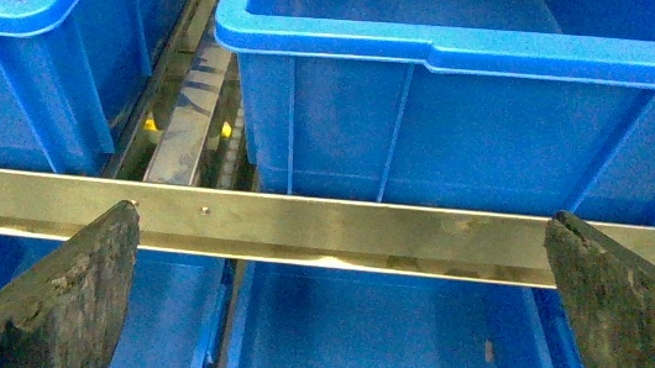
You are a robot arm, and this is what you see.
tool-frame up/down offset to the steel shelf rail at column 305, row 222: down by 0.17 meters
fingertip plane to the steel shelf rail at column 305, row 222: 0.19 meters
